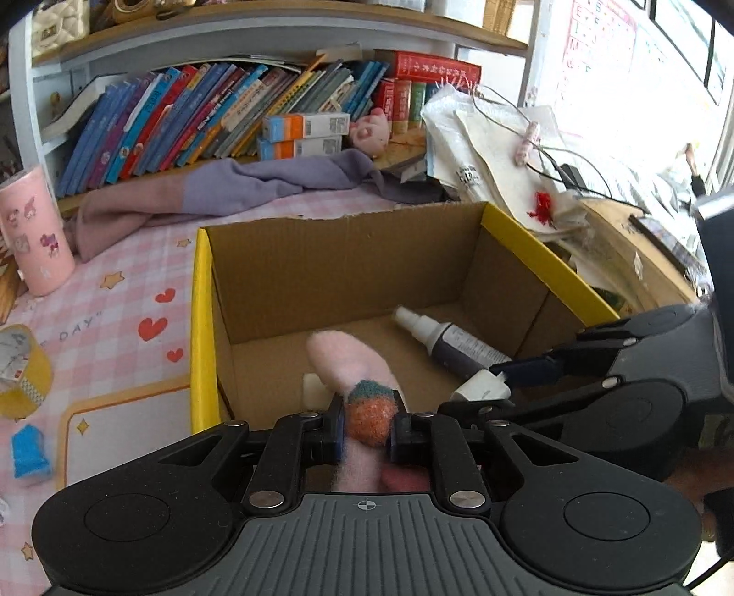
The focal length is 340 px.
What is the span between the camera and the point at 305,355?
10.89 inches

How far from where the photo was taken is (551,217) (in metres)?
0.42

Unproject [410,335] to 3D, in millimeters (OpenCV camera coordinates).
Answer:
(37, 17, 300)

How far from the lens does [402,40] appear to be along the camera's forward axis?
0.59 metres

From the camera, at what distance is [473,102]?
47.4cm

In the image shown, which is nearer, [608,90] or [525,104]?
[525,104]

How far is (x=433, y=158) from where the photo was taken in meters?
0.43

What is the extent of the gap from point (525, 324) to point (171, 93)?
60.4 cm

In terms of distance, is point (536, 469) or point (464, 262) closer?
point (536, 469)

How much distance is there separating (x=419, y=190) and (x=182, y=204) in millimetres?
361

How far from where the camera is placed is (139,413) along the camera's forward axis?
0.22 meters

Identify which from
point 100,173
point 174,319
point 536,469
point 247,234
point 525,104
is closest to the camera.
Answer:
point 536,469

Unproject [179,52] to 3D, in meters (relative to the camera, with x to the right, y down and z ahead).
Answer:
(-0.375, -0.521, 0.445)

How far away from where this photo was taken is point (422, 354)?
286 millimetres

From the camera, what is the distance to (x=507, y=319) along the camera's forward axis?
273mm

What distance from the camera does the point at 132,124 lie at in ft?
1.33

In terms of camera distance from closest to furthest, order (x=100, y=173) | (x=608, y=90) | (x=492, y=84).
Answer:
(x=100, y=173) → (x=492, y=84) → (x=608, y=90)

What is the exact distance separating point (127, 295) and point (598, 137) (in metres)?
1.59

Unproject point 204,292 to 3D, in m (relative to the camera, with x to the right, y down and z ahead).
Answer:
(-0.087, -0.013, 0.166)

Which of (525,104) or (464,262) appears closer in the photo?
(464,262)

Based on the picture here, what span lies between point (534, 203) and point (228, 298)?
405mm

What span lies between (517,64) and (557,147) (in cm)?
46.1

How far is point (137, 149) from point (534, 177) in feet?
2.12
